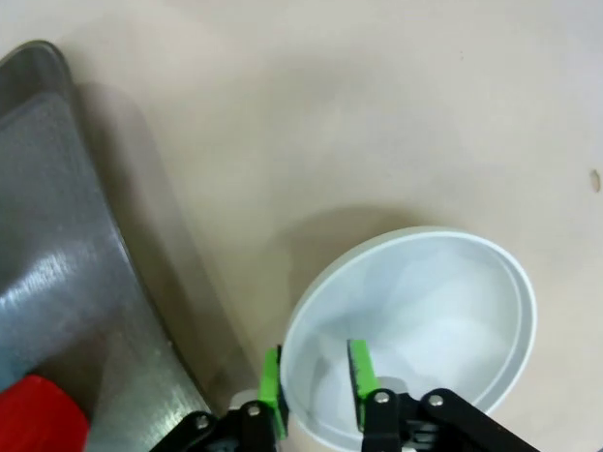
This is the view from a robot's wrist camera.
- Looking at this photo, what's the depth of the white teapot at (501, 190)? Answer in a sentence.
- I don't see a white teapot.
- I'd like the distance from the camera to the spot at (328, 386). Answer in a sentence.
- The camera is separated from the spot at (328, 386) by 14.2cm.
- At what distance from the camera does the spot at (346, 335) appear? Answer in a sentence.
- The camera's distance to the spot at (346, 335) comes out to 14.6cm.
